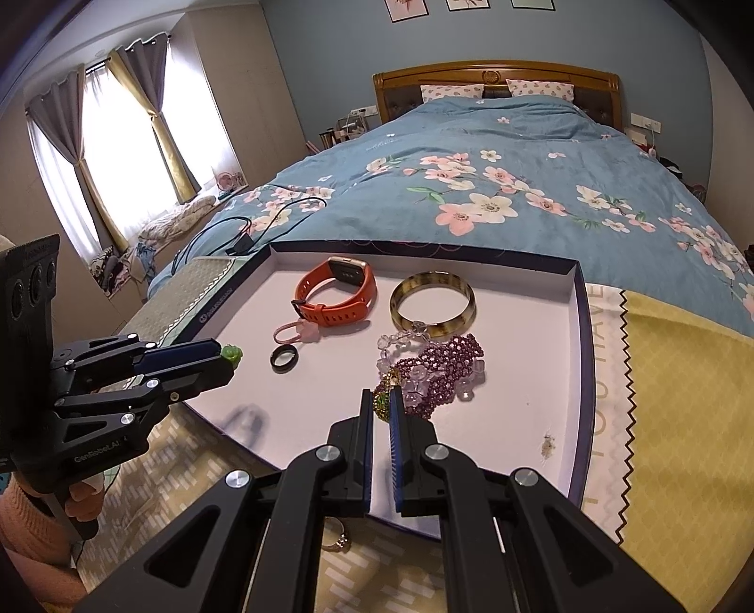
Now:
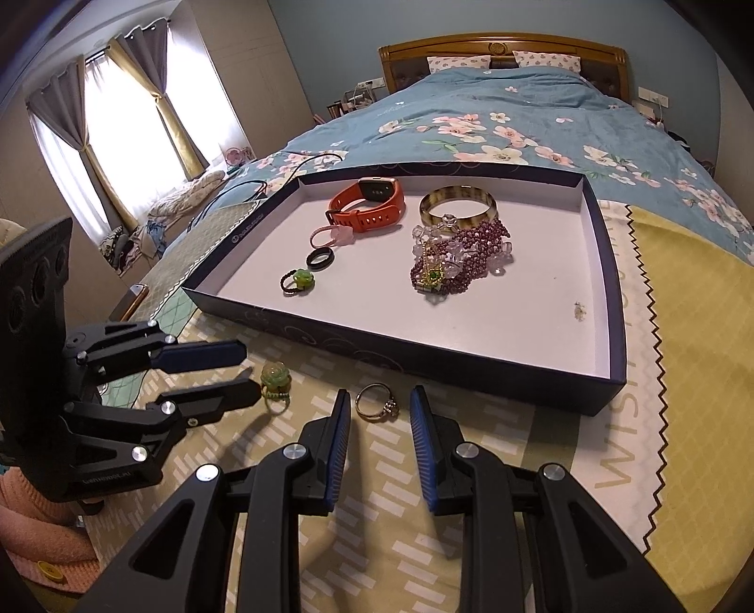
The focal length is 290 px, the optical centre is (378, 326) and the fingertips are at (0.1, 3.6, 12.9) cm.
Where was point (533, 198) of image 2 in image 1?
[517, 286]
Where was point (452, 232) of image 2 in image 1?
[421, 341]
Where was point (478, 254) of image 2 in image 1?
[445, 377]
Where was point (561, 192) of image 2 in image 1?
[549, 279]
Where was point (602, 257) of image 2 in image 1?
[583, 368]
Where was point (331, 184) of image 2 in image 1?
[303, 255]
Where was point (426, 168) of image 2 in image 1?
[401, 248]
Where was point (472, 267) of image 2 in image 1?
[438, 392]
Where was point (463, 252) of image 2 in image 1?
[429, 373]
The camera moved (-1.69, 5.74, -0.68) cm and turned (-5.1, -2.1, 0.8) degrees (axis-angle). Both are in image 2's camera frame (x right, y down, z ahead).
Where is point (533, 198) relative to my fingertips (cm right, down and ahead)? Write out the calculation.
In image 1: (517, 286)
Lens distortion: too large to triangulate
Depth: about 19.9 cm
Right of the camera: about 12.8 cm
Down from the camera: about -10.6 cm
Offset = (right, down, depth) - fingertips = (12.8, -10.6, 19.9) - (0.1, 3.6, 12.9) = (12.7, -14.2, 7.0) cm
Between the fingers? no
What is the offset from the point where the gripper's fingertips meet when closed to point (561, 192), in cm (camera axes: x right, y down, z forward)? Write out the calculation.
In image 1: (549, 279)
Lens distortion: too large to triangulate
Depth: about 18.3 cm
Right of the camera: about 14.9 cm
Down from the camera: about -10.9 cm
Offset = (right, down, depth) - fingertips = (14.9, -10.9, 18.3) - (0.1, 3.6, 12.9) = (14.8, -14.5, 5.4) cm
Between the fingers? no
